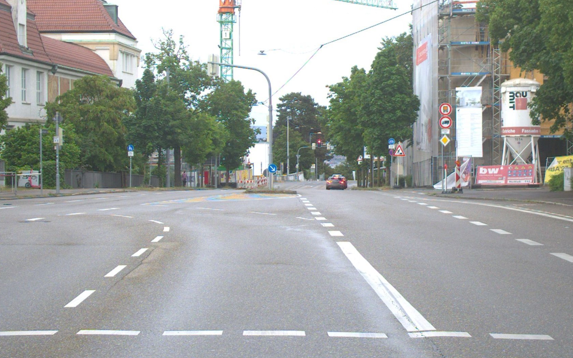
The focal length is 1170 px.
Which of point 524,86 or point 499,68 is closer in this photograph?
point 524,86

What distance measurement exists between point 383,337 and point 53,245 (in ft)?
37.1

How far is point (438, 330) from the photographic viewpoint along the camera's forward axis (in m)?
10.1

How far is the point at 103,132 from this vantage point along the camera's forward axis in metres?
79.9

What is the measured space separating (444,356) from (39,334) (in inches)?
135

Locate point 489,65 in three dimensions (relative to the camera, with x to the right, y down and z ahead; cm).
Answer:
(1330, -741, 7641)

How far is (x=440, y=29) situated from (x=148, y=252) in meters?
63.3

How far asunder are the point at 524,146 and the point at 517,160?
1.88 meters

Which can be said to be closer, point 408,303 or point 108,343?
point 108,343

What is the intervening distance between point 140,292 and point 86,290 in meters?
0.78

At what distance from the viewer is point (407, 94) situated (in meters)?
75.7

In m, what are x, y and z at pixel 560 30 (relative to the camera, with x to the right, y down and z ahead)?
(9.58, -5.14, 40.62)

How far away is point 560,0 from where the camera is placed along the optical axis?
132ft

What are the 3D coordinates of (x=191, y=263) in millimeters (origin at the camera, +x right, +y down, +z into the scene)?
(-1347, 1197, 16623)

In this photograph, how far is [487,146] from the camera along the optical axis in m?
71.7

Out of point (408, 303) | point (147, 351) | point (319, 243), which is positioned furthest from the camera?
point (319, 243)

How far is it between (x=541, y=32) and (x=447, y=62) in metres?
29.9

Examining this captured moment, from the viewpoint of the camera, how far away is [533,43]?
46.5 m

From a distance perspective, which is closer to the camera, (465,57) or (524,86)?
(524,86)

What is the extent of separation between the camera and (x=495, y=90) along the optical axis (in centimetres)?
7621

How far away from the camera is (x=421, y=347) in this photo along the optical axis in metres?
9.40

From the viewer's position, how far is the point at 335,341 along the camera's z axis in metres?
9.57

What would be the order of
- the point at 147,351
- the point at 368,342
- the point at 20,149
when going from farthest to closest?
1. the point at 20,149
2. the point at 368,342
3. the point at 147,351
